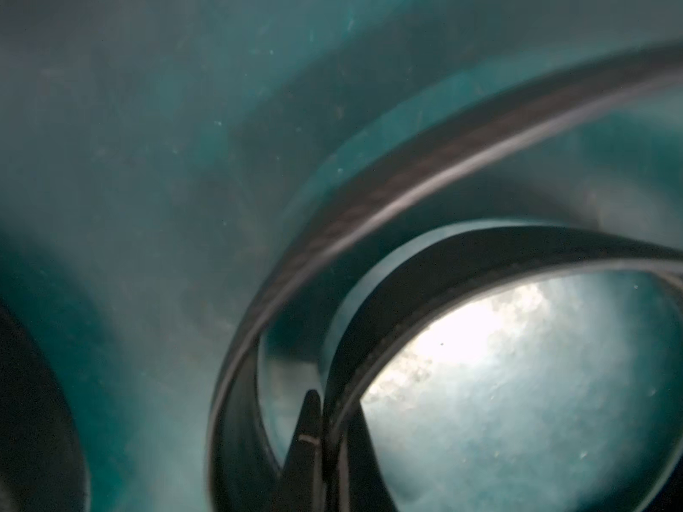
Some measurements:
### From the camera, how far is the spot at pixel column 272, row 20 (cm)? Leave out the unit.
8.2

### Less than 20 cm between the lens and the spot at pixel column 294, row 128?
Yes.

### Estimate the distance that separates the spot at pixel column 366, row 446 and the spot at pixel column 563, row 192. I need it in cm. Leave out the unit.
9.1

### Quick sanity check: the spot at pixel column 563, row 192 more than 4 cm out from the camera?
Yes.

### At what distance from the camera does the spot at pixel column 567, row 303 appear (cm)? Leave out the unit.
10.2

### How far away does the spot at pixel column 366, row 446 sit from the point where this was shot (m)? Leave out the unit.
0.073

